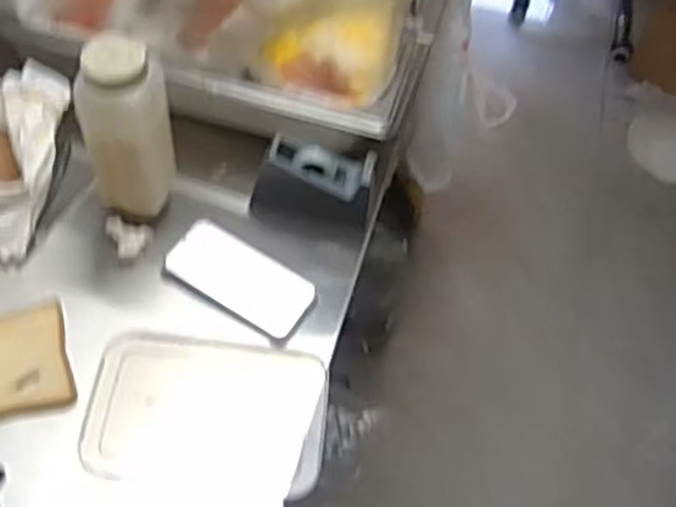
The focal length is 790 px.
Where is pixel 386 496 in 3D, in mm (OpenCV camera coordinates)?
(99, 493, 1617)

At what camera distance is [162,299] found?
0.876 metres

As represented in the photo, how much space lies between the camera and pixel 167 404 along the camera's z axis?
0.808 meters

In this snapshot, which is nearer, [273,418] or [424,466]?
[273,418]

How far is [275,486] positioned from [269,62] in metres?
0.546

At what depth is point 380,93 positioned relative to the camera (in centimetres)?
95.1

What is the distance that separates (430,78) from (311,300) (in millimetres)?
693

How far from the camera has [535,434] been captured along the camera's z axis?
180.1 cm

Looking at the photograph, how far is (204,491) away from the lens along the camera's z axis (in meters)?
0.758

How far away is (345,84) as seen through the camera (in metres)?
0.958

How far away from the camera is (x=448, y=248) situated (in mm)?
1944

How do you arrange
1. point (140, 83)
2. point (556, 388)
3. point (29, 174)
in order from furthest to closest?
point (556, 388), point (29, 174), point (140, 83)

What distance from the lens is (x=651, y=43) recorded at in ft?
7.240

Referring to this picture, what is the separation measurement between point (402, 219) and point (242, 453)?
0.749 metres

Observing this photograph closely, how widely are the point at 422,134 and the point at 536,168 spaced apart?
109.7 cm

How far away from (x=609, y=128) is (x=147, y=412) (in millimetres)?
1886

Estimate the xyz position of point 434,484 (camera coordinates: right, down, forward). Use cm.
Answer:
(19.4, 46.7, 161.3)

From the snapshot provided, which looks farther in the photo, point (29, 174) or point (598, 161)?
point (598, 161)

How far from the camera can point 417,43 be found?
0.980 meters

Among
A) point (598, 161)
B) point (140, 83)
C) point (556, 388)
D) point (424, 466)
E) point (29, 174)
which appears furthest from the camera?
point (598, 161)

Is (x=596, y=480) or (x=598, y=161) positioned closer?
(x=596, y=480)

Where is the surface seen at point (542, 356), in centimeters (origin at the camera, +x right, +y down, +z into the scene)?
(47.7, 24.0, 186.9)

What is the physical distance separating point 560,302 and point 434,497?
2.203 feet
